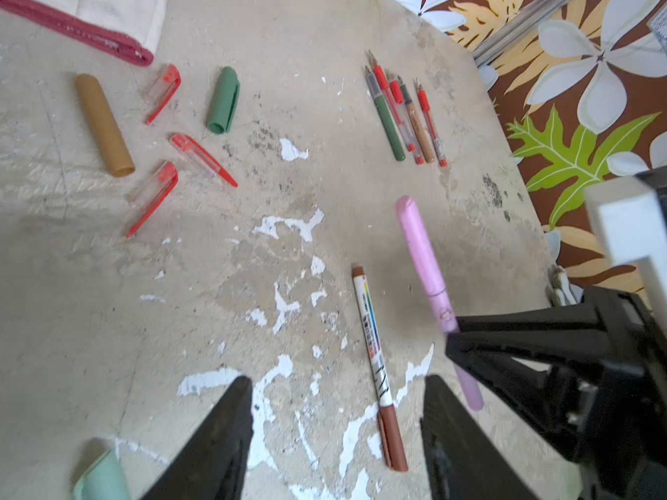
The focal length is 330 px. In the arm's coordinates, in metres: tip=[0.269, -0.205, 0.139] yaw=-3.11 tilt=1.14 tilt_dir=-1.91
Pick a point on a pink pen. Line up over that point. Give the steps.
Pink pen: pixel (407, 210)
Going straight down, the gripper lands at: (194, 409)
Gap right in the image ≈ 0.066 m
Gap up in the image ≈ 0.091 m
Image right, in the arm's axes = (cos(yaw), sin(yaw)) = (cos(-3.11), sin(-3.11)) = (-1.000, -0.032)
Image up, in the arm's axes = (-sin(yaw), cos(yaw)) = (0.032, -1.000)
Move = gap right * image right + gap up * image up = 0.066 * (-1.000, -0.032) + 0.091 * (0.032, -1.000) = (-0.063, -0.093) m
Target = tip + move = (0.269, -0.205) + (-0.063, -0.093) = (0.206, -0.298) m
Length of the move = sqrt((-0.063)^2 + (-0.093)^2) = 0.112 m
Already lined up (within 0.02 m)? 0.112 >= 0.02, so no
